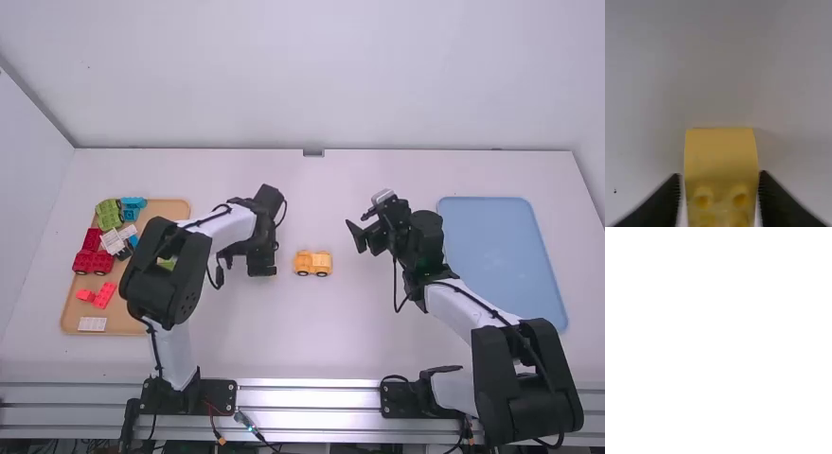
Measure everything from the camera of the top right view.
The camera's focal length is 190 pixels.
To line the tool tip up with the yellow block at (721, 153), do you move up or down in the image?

Up

